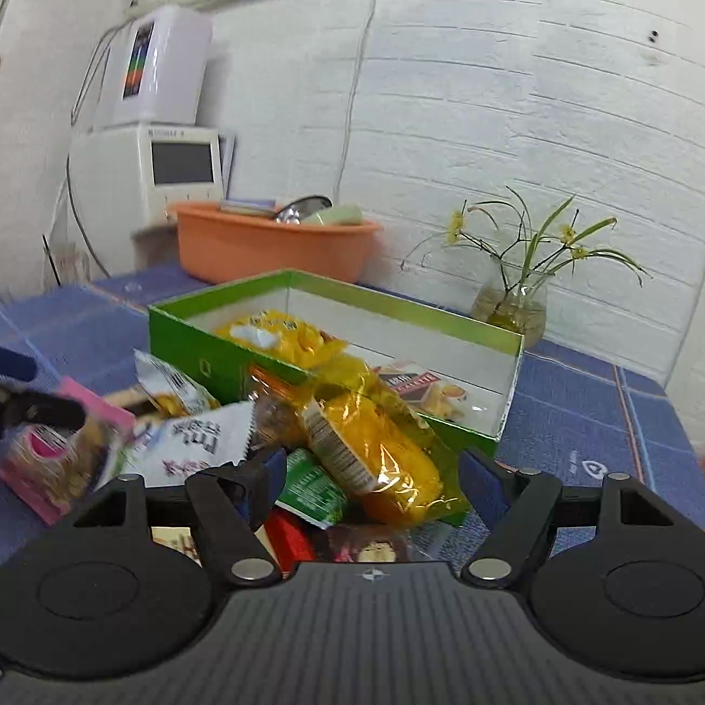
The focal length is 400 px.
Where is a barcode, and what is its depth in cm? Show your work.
Position in the image: (325, 441)
Edge pixels: (303, 412), (366, 493)
Apparent span = sqrt((366 - 303)^2 + (493 - 412)^2) = 103 px
Physical span: about 4.9 cm
Distance from the camera = focal length * physical span / apparent span = 400 * 4.9 / 103 = 19.0 cm
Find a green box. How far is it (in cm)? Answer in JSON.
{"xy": [386, 329], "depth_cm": 43.5}
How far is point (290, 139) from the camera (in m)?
0.732
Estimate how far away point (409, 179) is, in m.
0.658
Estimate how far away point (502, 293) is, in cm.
54.3
